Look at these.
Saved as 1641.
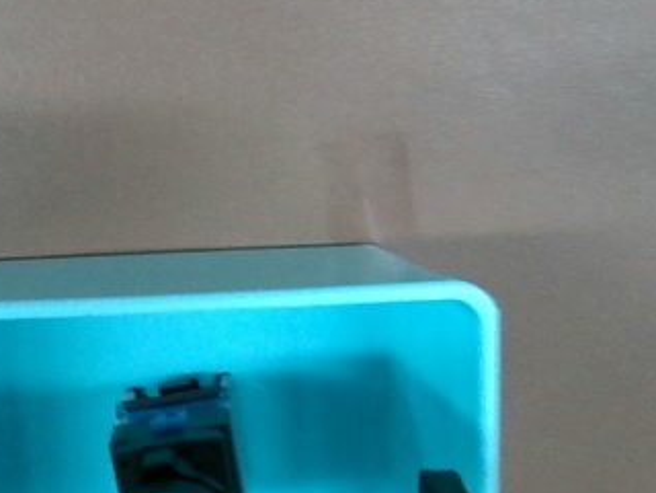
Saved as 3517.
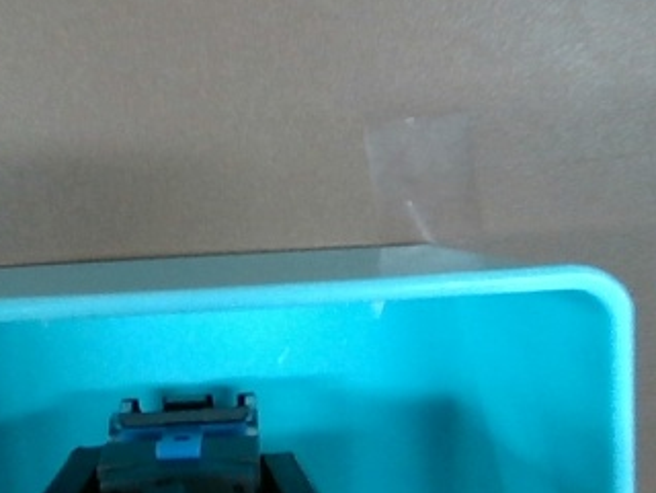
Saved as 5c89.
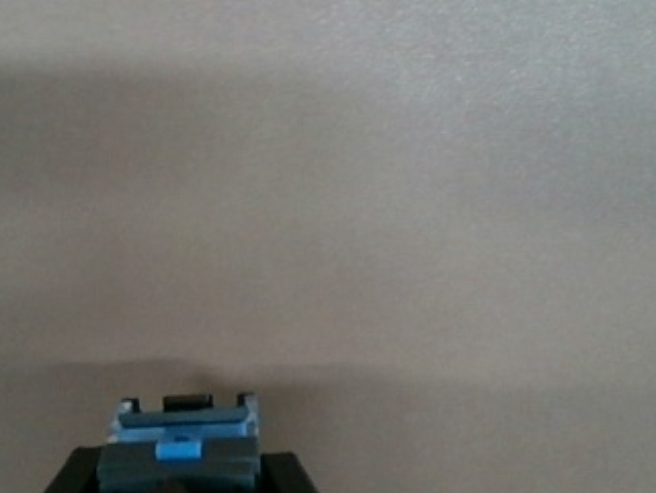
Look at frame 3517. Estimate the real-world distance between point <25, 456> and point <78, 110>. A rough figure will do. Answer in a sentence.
The real-world distance between point <25, 456> and point <78, 110> is approximately 0.08 m.
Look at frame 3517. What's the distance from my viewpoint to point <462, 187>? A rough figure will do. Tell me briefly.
Point <462, 187> appears at a camera distance of 0.18 m.
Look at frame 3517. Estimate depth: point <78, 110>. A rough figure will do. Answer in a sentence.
From where the picture was taken, point <78, 110> is about 0.17 m away.
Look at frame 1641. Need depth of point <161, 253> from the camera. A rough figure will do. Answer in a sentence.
Seen from the camera, point <161, 253> lies at a depth of 0.22 m.
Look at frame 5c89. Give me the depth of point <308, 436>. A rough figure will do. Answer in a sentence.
As far as I can tell, point <308, 436> is 0.21 m from the camera.
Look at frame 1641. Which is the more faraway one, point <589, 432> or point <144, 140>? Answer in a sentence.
Of point <589, 432> and point <144, 140>, the camera is farther from point <589, 432>.
